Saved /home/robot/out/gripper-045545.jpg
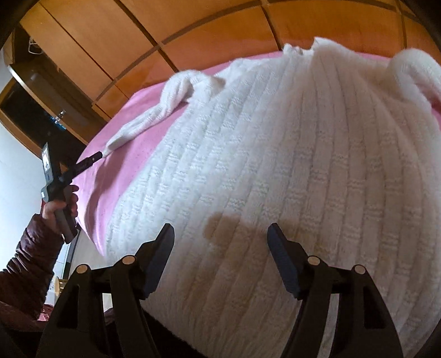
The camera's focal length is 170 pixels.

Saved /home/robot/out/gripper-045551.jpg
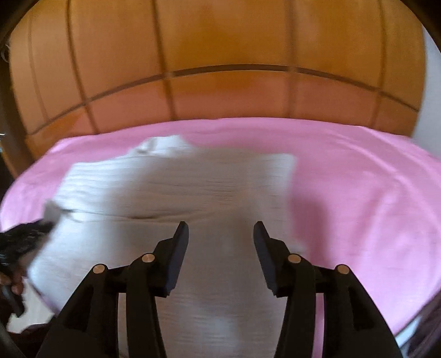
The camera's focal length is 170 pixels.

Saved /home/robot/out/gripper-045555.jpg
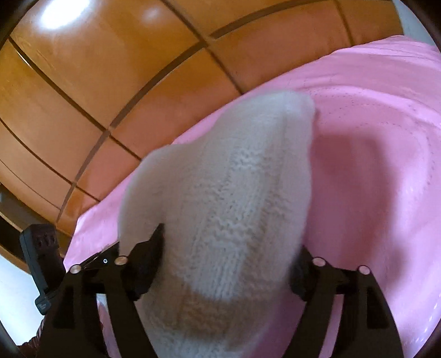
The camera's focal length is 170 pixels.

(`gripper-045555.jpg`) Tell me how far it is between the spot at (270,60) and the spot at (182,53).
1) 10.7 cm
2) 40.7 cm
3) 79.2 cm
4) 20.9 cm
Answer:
4) 20.9 cm
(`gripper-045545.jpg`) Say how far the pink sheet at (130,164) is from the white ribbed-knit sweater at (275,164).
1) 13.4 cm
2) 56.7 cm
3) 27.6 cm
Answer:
3) 27.6 cm
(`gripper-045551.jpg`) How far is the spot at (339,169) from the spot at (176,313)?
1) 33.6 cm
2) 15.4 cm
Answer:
1) 33.6 cm
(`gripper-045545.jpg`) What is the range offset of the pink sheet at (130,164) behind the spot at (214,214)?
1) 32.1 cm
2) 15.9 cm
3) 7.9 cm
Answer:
2) 15.9 cm
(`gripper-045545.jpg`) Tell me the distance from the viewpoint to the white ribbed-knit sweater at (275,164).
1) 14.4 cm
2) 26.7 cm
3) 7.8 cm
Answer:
1) 14.4 cm
